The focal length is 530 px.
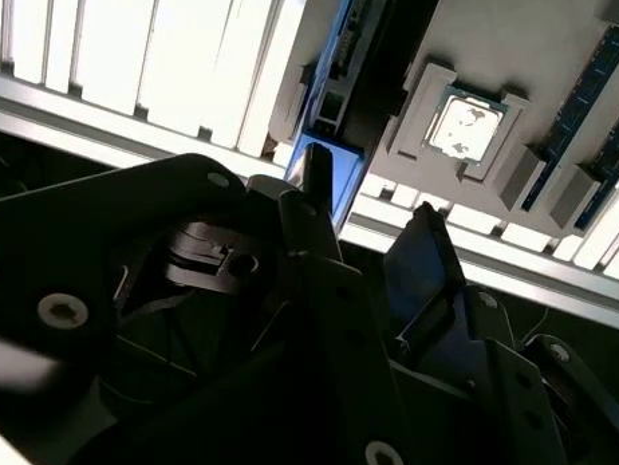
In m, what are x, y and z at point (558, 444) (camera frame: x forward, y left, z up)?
(0.081, -0.039, -0.033)

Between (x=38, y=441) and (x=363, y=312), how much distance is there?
0.164ft

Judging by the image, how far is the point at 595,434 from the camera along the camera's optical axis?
0.10 m

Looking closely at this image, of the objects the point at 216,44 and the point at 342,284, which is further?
the point at 216,44

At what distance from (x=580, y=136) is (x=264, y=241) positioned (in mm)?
267

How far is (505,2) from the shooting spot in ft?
0.91

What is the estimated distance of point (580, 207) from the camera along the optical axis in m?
0.30

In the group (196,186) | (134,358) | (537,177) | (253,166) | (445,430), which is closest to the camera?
(445,430)

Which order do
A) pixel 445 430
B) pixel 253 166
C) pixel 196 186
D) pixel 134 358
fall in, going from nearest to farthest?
pixel 445 430 < pixel 196 186 < pixel 253 166 < pixel 134 358

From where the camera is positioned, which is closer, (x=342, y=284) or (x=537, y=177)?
(x=342, y=284)

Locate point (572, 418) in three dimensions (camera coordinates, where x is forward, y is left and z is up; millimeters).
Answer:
(103, -53, -37)

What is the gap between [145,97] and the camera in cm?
31.8

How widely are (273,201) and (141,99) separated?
23.1 cm

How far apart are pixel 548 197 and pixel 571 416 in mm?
247

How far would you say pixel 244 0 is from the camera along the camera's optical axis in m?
0.29

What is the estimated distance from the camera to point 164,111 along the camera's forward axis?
322mm

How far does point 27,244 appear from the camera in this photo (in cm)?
7.4

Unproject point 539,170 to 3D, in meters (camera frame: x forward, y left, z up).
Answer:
(0.296, -0.130, 0.035)

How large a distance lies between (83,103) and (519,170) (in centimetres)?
26.2

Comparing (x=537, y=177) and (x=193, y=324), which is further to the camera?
(x=193, y=324)

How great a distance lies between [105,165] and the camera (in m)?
0.34

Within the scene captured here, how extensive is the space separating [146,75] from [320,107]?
0.621 ft

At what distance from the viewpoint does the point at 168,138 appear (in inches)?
12.95
